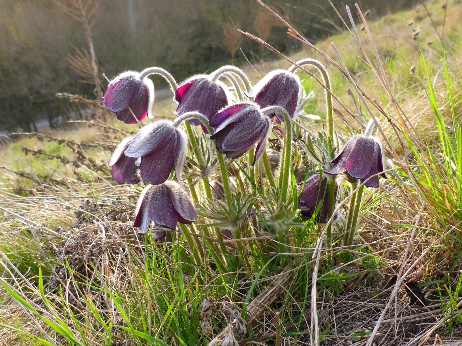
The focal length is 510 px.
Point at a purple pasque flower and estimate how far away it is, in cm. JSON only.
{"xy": [158, 151], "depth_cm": 28.9}
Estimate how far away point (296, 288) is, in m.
0.324
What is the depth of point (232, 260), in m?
0.347
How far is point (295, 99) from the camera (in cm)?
32.1
